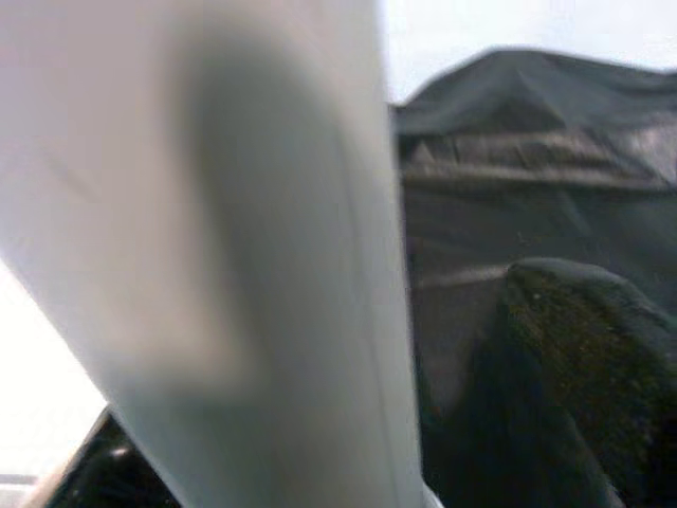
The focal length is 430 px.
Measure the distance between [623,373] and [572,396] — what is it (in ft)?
0.033

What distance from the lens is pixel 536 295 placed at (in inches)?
3.35

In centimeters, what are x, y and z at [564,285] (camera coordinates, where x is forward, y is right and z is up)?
(7.9, 4.2, -0.7)

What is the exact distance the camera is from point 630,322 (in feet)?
0.220

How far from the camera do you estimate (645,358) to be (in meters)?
0.062

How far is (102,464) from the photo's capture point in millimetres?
64

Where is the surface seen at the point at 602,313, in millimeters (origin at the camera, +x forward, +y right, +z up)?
(70, 44, -11)

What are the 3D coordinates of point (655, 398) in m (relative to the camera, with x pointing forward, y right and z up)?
(0.061, 0.045, -0.021)

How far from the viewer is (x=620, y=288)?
0.244ft

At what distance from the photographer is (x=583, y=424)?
6.9 cm

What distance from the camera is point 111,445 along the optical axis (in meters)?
0.065

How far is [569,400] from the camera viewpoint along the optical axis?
7.3cm

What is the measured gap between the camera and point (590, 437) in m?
0.068
